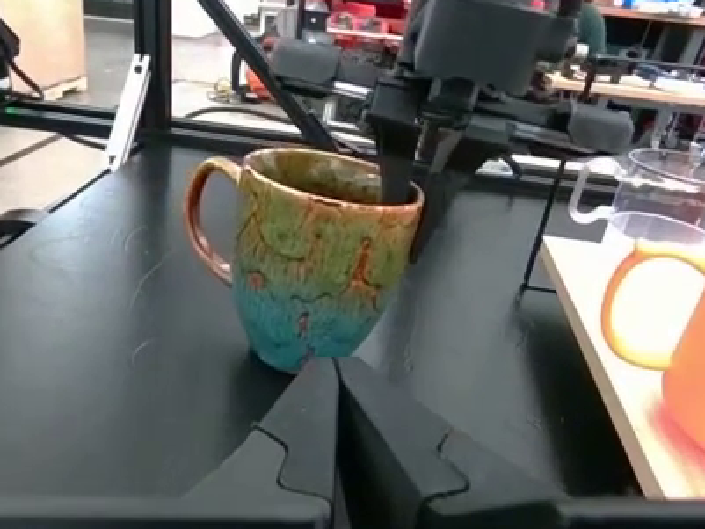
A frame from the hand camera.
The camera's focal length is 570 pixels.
Quick one: depth of point (320, 375)? -> approx. 9.4 cm
Point (320, 375) and point (25, 231): distance? -> approx. 44.8 cm
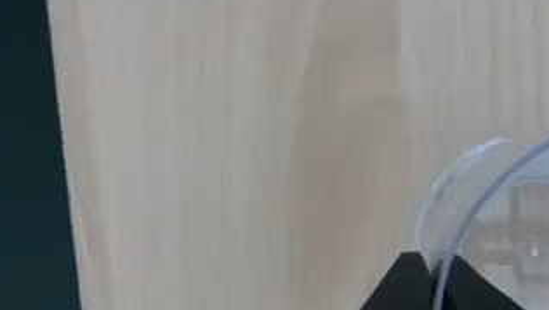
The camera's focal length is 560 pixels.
Quick one: depth of point (89, 237)? -> approx. 18.5 cm
Point (423, 242) and point (89, 237): distance? -> approx. 10.3 cm
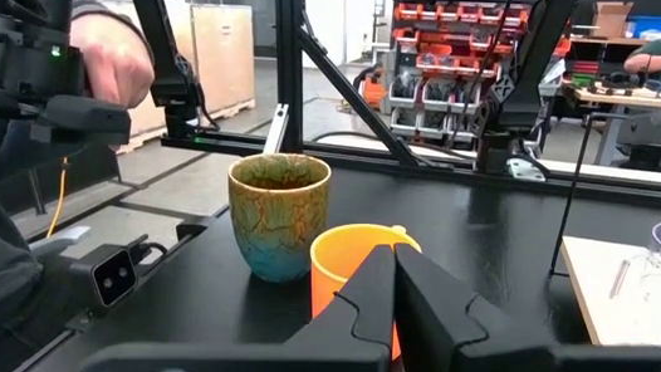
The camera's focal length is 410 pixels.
Quick one: depth of point (69, 47)? -> approx. 36.8 cm
Point (256, 161) and point (302, 186): distance? -> approx. 5.4 cm
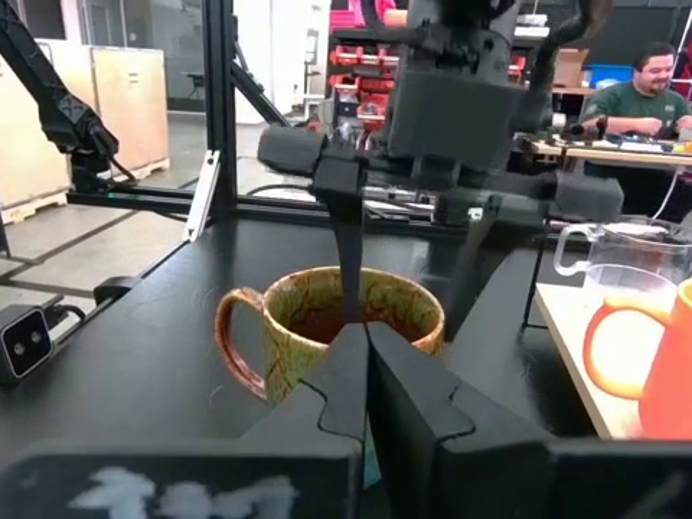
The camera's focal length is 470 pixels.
Quick one: depth of point (446, 29)? -> approx. 22.3 cm
Point (447, 489) and point (375, 346): distance? -> approx. 3.5 cm
